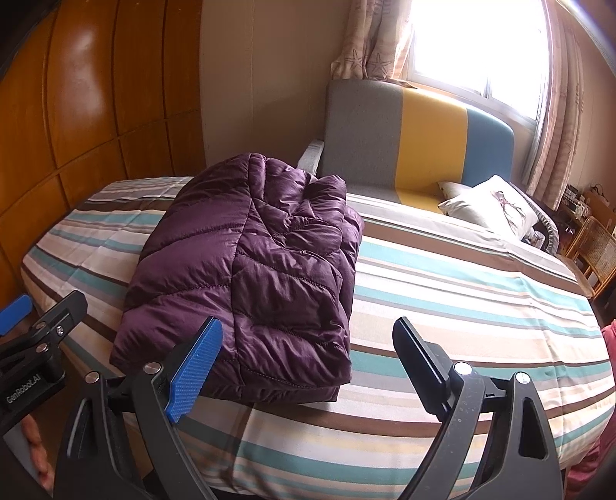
The spot at pixel [367, 425] is how far from the camera?
(A) 0.336 metres
(B) 1.364 metres
(C) 0.677 metres
(D) 0.167 metres
Answer:
D
Say the depth of the spot at pixel [271, 303].
(A) 0.162 metres
(B) 0.089 metres
(C) 0.293 metres
(D) 0.532 metres
Answer:
A
The spot at pixel [359, 175] nearer to the lens than the spot at pixel [223, 275]?
(A) No
(B) Yes
Answer:
A
What distance is the spot at pixel [194, 284] from the camera at?
(A) 0.162 metres
(B) 0.318 metres
Answer:
A
please estimate depth for the spot at pixel [317, 328]
(A) 0.037 metres
(B) 0.077 metres
(C) 0.327 metres
(D) 0.158 metres
Answer:
D
What's the z-distance of the spot at pixel [362, 426] from the camera?
(A) 0.355 metres
(B) 1.621 metres
(C) 0.166 metres
(D) 0.759 metres
Answer:
C
